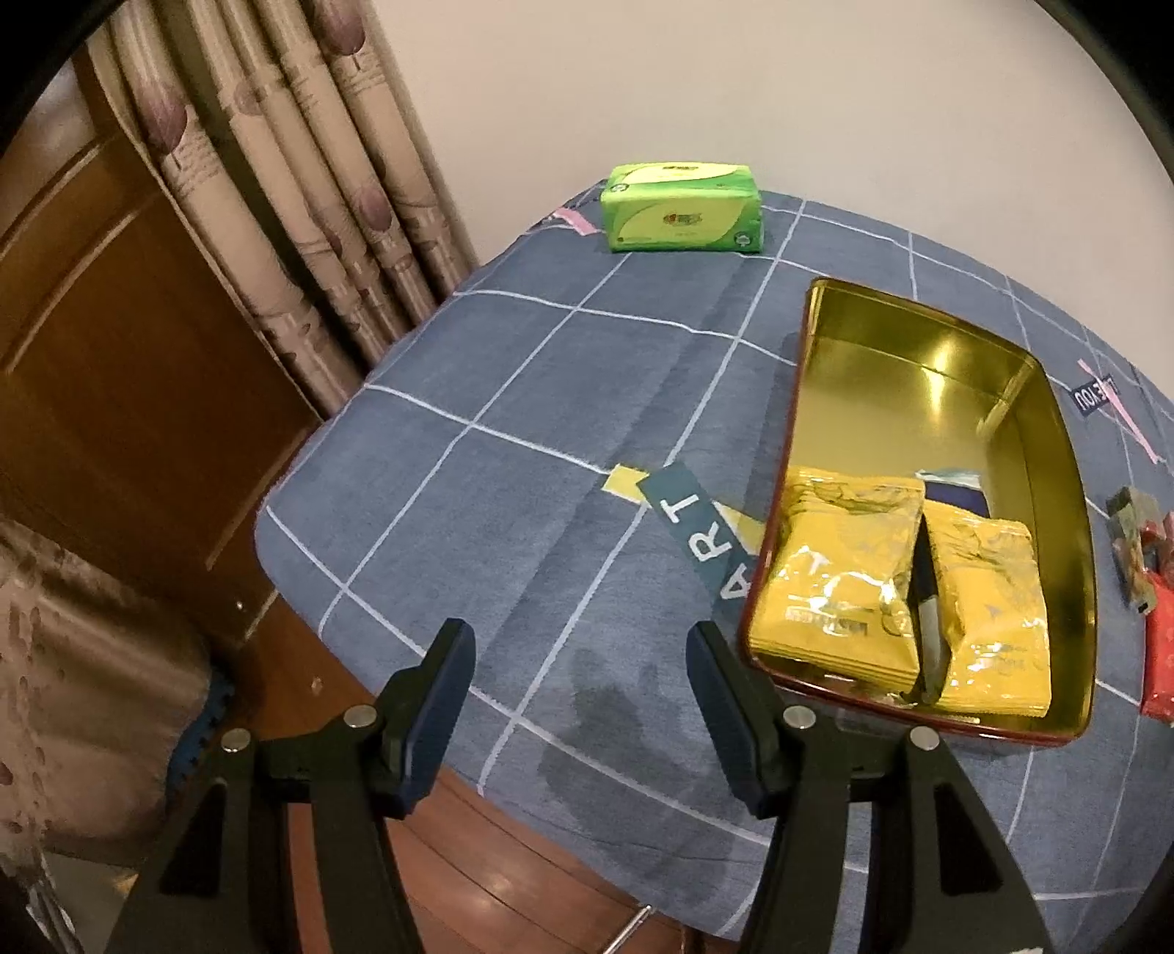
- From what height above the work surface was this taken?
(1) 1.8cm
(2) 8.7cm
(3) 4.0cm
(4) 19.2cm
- (4)
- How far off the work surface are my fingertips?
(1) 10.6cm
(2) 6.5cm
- (2)
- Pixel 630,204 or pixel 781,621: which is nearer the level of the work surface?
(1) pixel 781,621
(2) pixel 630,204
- (1)
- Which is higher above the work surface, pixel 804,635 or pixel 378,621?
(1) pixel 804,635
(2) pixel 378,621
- (1)
